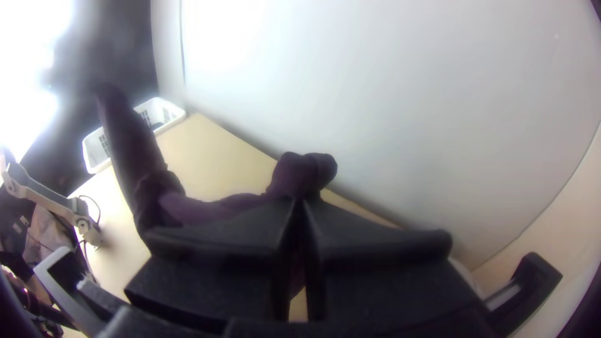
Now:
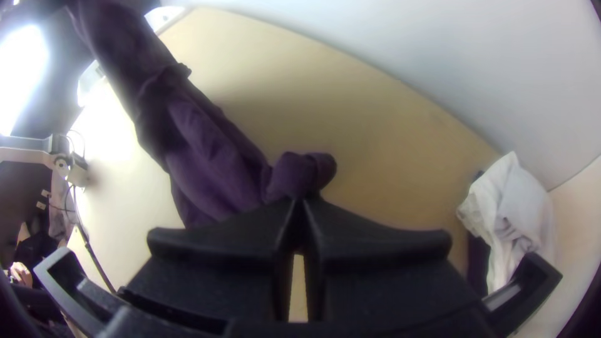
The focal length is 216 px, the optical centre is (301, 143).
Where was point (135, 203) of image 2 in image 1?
hidden
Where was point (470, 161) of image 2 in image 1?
hidden
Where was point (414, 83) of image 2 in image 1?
[362, 196]
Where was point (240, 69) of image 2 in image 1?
[232, 186]
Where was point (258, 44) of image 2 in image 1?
[245, 165]
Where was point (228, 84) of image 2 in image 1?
[224, 197]
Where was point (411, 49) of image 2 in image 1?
[359, 172]
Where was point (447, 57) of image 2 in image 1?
[386, 177]
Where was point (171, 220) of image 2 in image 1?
hidden
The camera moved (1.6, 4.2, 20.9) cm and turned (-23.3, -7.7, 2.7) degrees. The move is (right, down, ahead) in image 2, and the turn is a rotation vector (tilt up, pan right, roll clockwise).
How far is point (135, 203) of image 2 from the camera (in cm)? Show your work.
Same point in image 1: hidden, so can't triangulate
Depth ≈ 32.1 cm
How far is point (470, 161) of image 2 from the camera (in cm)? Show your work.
Same point in image 1: hidden, so can't triangulate
Depth ≈ 35.6 cm
